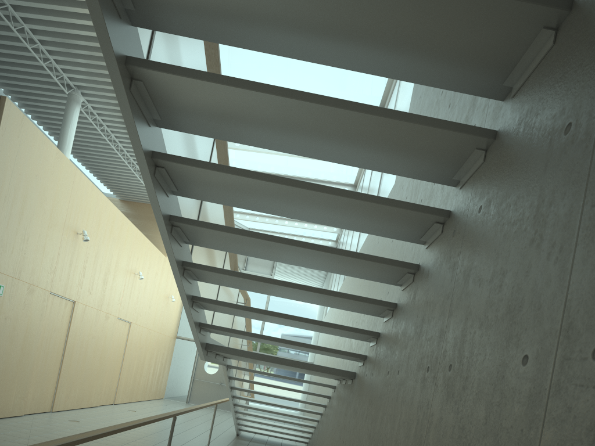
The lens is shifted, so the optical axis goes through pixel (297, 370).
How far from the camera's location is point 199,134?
244cm

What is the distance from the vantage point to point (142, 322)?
503 inches

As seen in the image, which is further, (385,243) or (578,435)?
(385,243)

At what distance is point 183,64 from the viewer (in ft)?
8.91

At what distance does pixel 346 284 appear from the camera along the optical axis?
28.5 feet

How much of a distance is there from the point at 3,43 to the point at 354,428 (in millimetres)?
7274

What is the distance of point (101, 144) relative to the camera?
10.0 meters

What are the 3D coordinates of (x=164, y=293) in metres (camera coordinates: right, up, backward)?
(-3.84, 2.22, -14.23)

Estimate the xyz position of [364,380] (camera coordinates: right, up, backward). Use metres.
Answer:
(0.58, -0.08, -4.27)

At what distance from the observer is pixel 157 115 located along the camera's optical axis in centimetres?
232

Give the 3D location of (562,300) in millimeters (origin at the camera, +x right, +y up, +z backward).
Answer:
(652, 173, -1214)

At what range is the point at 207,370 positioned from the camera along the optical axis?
1673 centimetres

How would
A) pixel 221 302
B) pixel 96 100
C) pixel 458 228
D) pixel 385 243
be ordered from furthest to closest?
pixel 96 100 > pixel 385 243 > pixel 221 302 > pixel 458 228

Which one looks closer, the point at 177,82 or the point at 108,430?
the point at 177,82

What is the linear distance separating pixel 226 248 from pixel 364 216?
1059 mm

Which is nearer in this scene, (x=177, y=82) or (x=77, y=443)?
(x=177, y=82)

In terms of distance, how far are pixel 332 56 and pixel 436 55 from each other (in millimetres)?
397

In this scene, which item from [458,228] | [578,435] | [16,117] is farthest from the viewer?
[16,117]

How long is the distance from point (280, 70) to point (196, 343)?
5272 millimetres

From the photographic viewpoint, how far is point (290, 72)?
7.56 m

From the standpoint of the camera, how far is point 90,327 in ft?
32.0

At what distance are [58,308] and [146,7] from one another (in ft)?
24.3

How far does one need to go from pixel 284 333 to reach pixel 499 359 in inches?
603
